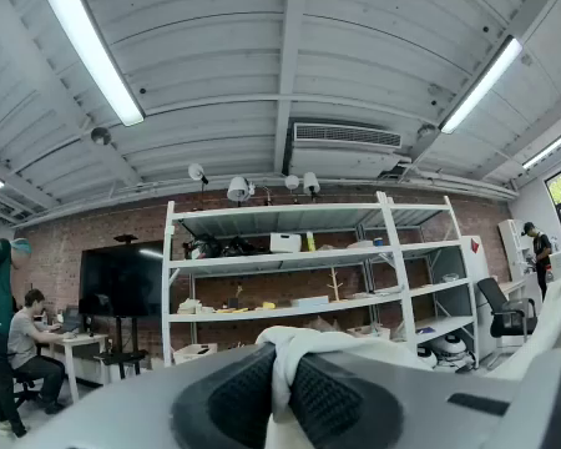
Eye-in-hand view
the surface at (417, 104) distance from viewpoint: 167 cm
true distance the surface at (278, 77) to the surface at (322, 196): 141 cm
the surface at (322, 196) camera range: 239 cm
farther from camera (the surface at (222, 261) vs the surface at (165, 134)): the surface at (165, 134)
